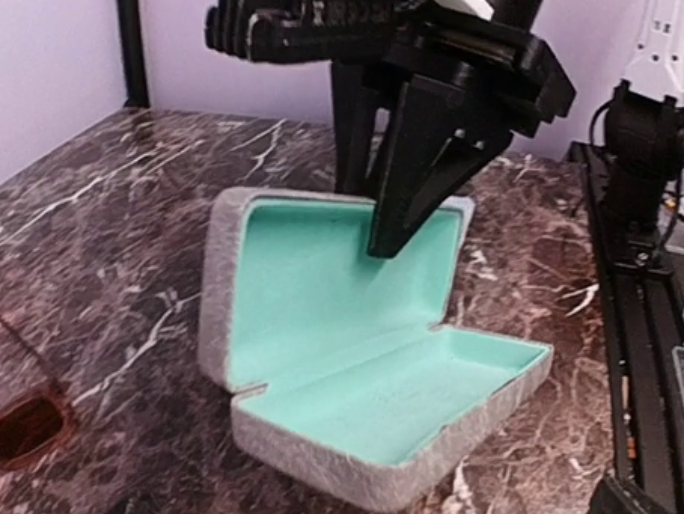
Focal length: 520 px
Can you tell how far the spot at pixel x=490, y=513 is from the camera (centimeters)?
About 25.4 centimeters
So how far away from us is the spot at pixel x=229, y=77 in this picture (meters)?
About 0.797 meters
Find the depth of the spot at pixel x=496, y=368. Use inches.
About 10.0 inches
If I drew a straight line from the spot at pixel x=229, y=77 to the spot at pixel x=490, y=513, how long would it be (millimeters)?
About 743 millimeters
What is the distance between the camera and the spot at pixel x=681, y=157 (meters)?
About 0.396 meters
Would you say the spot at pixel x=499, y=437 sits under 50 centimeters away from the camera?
Yep
